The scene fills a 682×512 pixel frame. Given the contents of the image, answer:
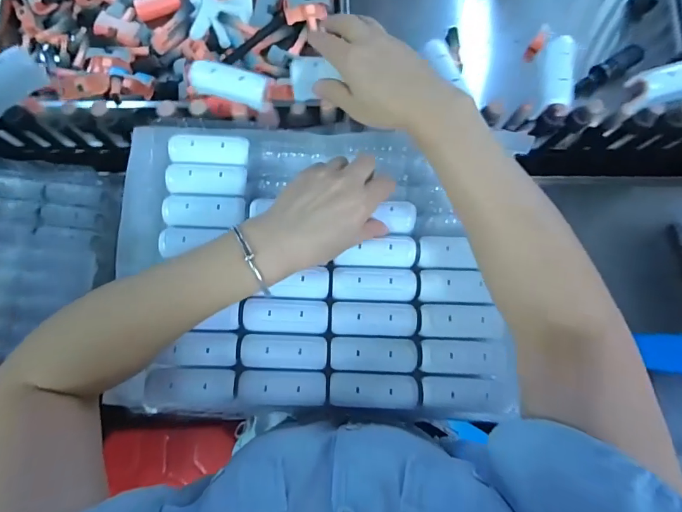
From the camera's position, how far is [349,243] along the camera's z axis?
1.092 ft

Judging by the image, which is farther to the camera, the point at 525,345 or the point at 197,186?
the point at 197,186

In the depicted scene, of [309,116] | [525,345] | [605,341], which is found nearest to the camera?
[605,341]

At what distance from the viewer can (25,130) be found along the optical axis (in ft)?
1.672

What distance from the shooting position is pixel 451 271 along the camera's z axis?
0.383 m

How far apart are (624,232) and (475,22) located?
661mm

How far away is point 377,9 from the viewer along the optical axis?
103.6 cm

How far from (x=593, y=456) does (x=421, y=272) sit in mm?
195

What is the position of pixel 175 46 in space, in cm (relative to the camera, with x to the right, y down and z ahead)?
(-27.8, -35.1, 68.4)

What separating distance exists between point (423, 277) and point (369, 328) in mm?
68

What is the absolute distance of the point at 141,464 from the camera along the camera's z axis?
699mm

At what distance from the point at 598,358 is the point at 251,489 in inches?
9.52

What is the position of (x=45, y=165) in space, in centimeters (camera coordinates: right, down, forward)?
(-40.5, -12.4, 54.7)

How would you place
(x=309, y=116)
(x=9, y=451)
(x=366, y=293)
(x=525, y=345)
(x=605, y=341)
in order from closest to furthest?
1. (x=9, y=451)
2. (x=605, y=341)
3. (x=525, y=345)
4. (x=366, y=293)
5. (x=309, y=116)

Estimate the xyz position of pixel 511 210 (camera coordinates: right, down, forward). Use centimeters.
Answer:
(12.4, -3.4, 31.2)

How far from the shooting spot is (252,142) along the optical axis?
399 mm

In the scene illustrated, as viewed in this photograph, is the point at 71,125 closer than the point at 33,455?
No

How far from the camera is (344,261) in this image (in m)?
0.379

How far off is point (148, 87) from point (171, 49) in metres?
0.081

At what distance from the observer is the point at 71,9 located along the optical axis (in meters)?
0.682

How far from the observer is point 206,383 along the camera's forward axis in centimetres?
34.5

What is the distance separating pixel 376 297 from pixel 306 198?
11.6cm
